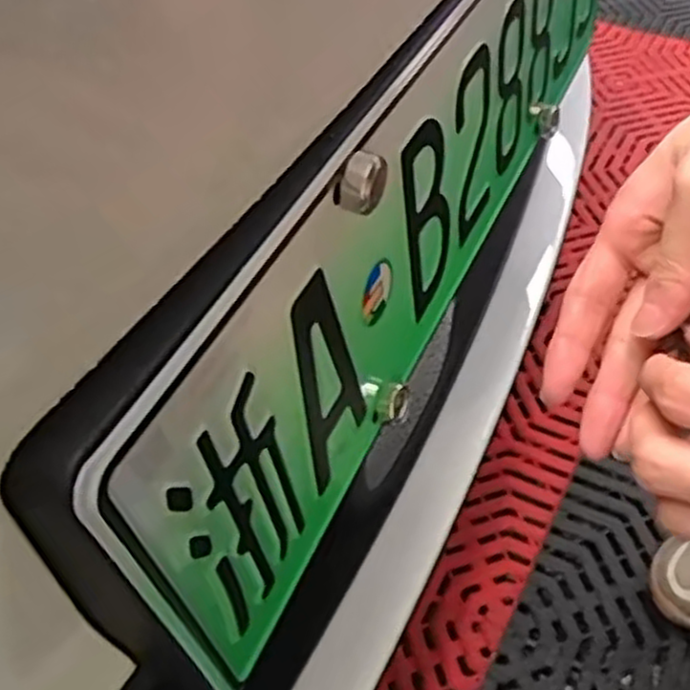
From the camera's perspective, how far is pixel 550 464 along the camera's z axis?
817 millimetres

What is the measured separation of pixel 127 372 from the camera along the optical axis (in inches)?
7.22

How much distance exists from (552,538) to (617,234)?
548mm

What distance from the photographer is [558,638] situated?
2.279 feet

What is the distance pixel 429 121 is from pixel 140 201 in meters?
0.114

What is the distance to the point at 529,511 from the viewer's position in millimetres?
785

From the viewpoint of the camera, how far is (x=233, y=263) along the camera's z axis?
0.202m

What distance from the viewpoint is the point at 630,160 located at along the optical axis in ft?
3.760

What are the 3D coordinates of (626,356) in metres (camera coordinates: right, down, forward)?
(0.111, 0.005, 0.288)

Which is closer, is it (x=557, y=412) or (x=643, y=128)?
(x=557, y=412)

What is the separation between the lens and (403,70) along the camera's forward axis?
25.8 centimetres

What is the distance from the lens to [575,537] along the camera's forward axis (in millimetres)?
758

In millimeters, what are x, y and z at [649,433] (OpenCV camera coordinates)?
(104, 30, 249)

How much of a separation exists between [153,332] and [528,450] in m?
0.701

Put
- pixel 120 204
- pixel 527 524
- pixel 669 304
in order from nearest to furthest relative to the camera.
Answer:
pixel 120 204 → pixel 669 304 → pixel 527 524

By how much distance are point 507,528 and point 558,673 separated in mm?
149

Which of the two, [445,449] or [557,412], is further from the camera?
[557,412]

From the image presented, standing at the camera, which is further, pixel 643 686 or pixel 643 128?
pixel 643 128

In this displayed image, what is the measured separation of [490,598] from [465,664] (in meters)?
0.065

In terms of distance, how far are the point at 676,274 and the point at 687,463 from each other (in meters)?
0.070

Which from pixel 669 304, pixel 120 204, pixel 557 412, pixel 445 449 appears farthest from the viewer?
pixel 557 412

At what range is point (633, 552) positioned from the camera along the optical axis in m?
0.745

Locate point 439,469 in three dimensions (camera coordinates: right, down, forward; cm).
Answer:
(6.6, 8.4, 51.5)
